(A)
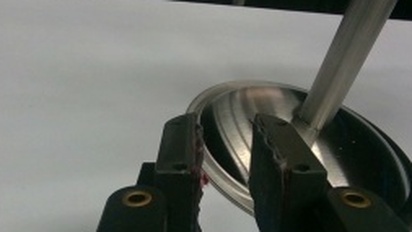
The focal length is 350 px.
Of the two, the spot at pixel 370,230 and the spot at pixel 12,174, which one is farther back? The spot at pixel 12,174.
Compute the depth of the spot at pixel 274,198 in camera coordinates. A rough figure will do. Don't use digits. Eight centimetres.
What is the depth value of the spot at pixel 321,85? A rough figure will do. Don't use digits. Twenty centimetres.
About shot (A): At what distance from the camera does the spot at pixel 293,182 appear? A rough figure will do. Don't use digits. Seven centimetres.
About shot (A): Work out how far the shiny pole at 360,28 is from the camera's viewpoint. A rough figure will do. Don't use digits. Eighteen centimetres.
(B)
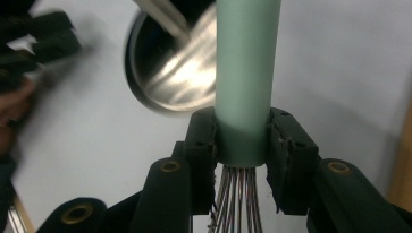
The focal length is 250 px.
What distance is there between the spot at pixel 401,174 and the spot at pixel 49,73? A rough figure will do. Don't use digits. Thirty-six centimetres.
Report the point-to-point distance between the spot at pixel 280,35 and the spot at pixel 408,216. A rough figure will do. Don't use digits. Fifteen centimetres.
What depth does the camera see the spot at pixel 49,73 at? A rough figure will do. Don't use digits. Thirty-one centimetres.
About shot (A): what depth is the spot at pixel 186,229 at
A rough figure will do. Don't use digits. Eight centimetres.
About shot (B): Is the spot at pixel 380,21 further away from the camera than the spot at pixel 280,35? No.
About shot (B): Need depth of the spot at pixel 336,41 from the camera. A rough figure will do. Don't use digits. Seventeen centimetres.
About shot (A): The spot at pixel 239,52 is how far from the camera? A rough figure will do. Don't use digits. Thirty-three centimetres.
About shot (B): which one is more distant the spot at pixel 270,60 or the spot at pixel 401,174 The spot at pixel 401,174.
